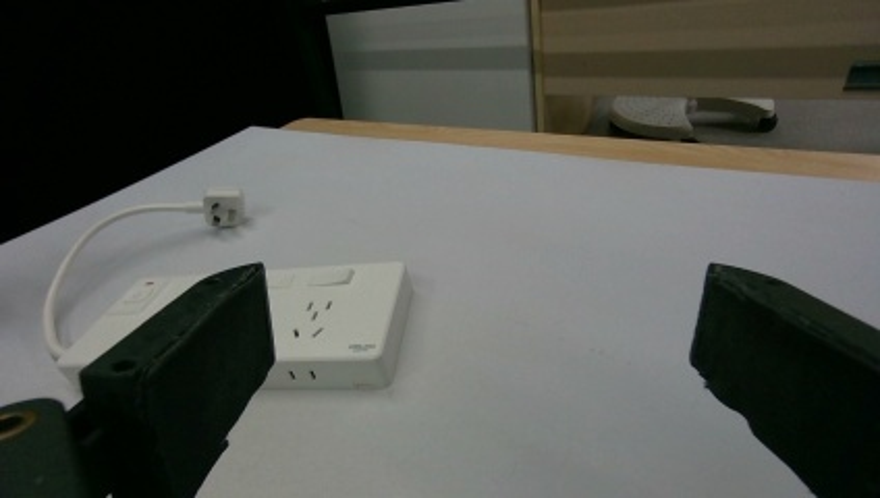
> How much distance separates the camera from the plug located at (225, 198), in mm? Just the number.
424
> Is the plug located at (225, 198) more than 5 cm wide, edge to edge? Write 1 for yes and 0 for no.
0
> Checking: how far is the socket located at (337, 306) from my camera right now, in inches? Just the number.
10.9
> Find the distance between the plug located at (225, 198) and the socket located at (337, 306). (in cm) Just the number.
21.8
